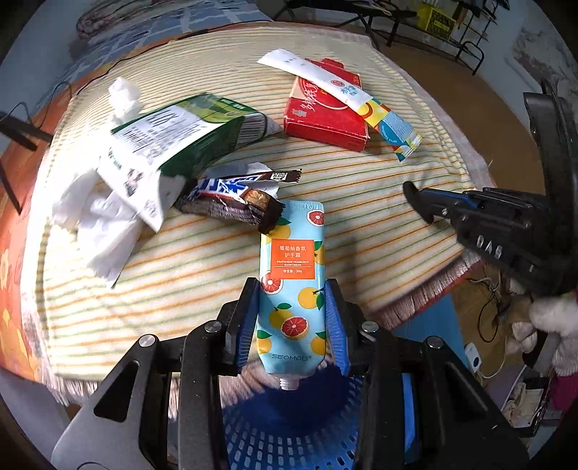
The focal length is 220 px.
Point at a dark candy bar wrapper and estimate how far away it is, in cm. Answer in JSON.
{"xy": [217, 198], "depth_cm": 13.0}
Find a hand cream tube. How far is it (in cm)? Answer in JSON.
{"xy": [292, 270], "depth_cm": 11.7}
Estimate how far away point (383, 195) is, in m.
0.188
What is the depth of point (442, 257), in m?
0.171
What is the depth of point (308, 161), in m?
0.190
